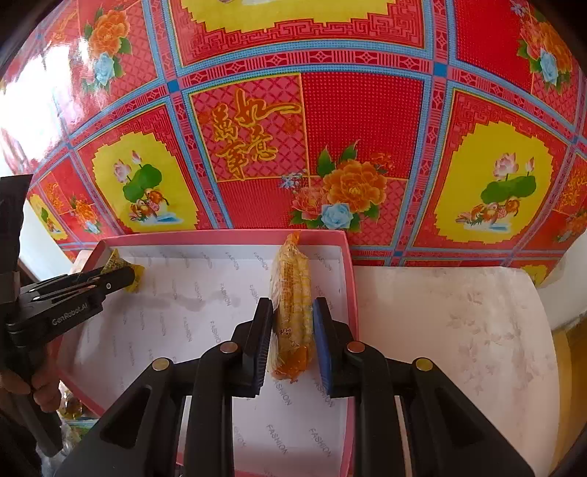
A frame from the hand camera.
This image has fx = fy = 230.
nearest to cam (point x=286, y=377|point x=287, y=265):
point x=286, y=377
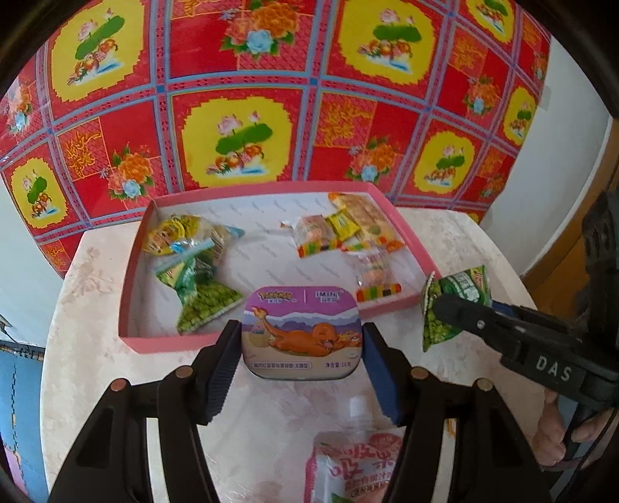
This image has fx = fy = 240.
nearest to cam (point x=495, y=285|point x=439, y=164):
point x=495, y=285
